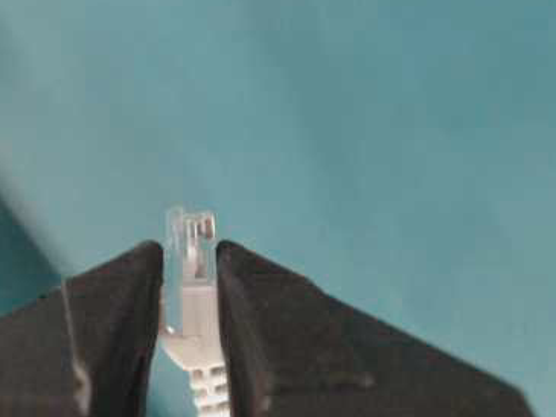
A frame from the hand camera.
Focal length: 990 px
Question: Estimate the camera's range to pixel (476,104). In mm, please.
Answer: 231 mm

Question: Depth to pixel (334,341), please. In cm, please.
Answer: 10.0 cm

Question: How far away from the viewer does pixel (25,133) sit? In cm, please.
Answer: 23.6 cm

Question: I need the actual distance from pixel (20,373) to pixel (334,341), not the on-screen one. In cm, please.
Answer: 3.1 cm

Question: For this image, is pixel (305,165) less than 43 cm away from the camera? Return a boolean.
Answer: true

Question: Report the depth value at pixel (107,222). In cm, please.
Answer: 23.4 cm

